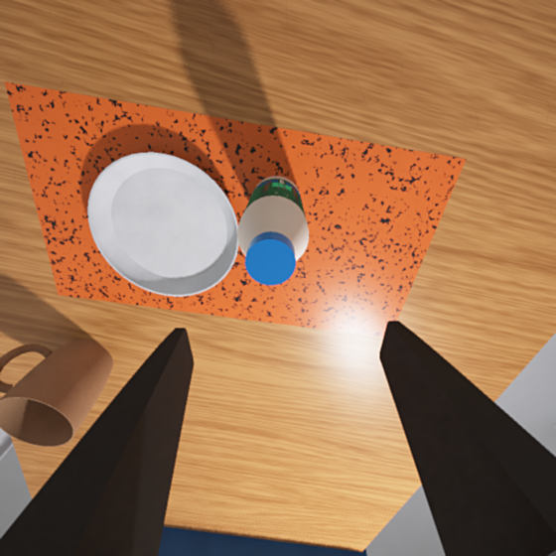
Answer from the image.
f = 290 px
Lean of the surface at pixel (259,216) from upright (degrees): 24
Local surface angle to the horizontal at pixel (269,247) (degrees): 0
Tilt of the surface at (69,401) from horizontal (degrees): 89
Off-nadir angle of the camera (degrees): 28
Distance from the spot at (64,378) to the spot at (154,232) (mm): 201
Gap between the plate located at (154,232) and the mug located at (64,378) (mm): 132
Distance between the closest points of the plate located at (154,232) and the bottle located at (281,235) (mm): 15
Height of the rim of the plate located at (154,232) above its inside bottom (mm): 15
